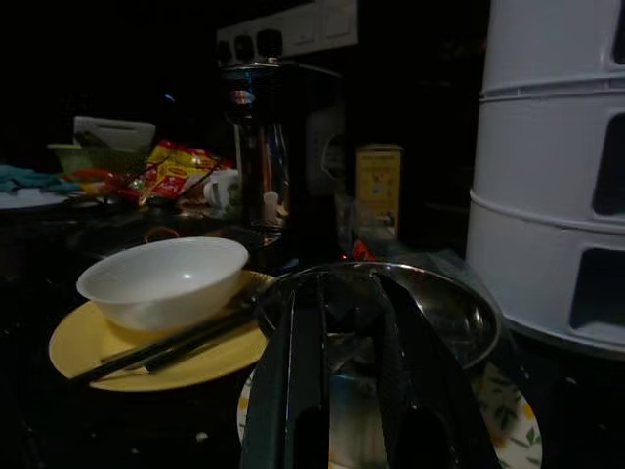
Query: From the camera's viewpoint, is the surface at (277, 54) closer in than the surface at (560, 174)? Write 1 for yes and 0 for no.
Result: 0
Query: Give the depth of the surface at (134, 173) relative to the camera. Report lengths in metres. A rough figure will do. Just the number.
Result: 0.94
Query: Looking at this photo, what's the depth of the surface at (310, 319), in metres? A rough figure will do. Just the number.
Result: 0.08
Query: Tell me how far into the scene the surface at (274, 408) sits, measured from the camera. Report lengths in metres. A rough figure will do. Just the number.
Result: 0.07
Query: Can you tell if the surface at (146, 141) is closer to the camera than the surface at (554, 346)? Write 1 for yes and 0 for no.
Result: 0
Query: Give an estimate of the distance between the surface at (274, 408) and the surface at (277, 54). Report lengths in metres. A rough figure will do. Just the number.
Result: 0.78
